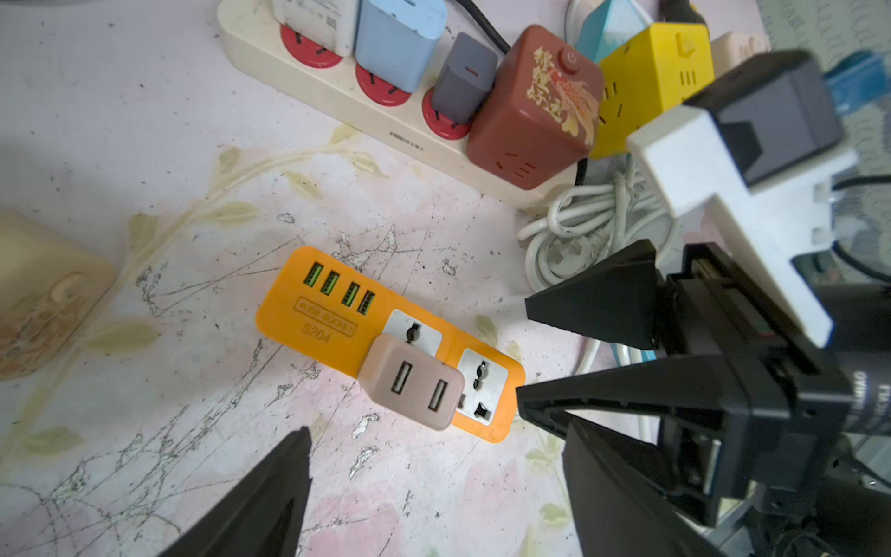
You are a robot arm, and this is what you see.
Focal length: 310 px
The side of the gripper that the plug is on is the left.
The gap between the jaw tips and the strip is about 9.9 centimetres.
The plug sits 13.3 centimetres from the camera.
